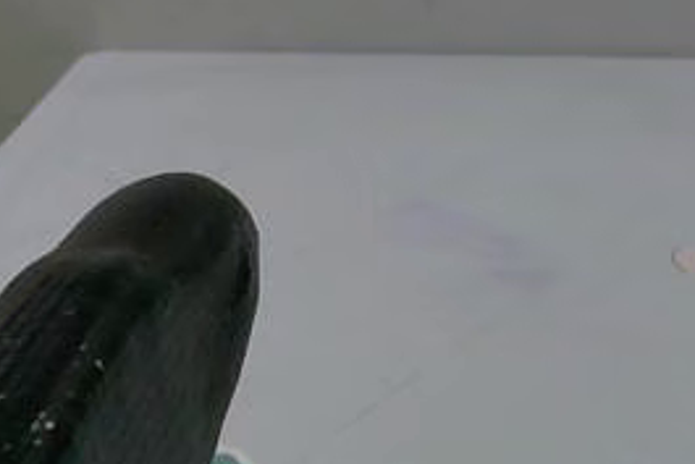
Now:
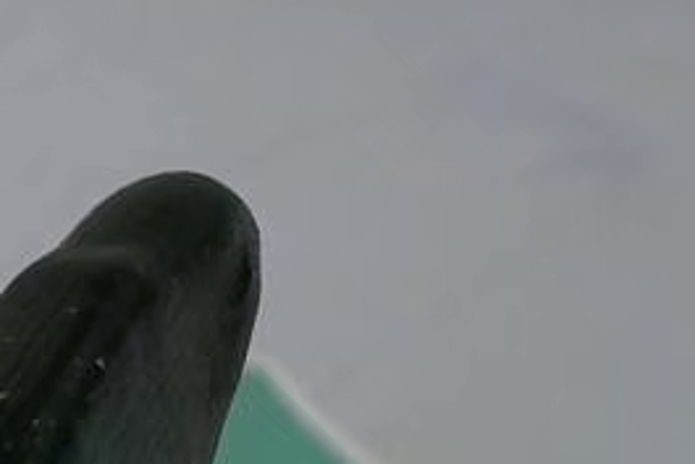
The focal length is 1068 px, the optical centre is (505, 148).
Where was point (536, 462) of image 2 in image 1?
out of view
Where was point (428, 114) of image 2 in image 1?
[374, 247]
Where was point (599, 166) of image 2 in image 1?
[514, 285]
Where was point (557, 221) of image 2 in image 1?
[475, 332]
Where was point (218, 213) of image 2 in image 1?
on the gripper
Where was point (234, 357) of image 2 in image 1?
on the gripper
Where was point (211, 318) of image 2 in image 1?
on the gripper
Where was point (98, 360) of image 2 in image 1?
on the gripper
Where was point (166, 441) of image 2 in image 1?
on the gripper
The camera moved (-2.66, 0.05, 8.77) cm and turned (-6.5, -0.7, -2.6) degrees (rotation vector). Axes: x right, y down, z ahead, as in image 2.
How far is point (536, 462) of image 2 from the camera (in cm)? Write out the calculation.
In image 1: out of view, so can't triangulate
Depth ≈ 25.4 cm
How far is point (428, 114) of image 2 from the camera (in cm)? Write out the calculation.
In image 1: (374, 247)
Lens distortion: small
With the camera's turn undone = (374, 247) rotated by (6.5, 0.7, 2.6) degrees = (386, 120)
Shift in x = 386 - 428 = -42 px
Pixels from centre = 386 - 505 = -119 px
Depth = (focal length × move right - pixels from centre × move ahead) / shift = (1068 × (-2.66) - (-119) × 8.77) / (-42) = (-2840.88 - (-1043.63)) / (-42) = -1797.25 / (-42) = 42.8 cm
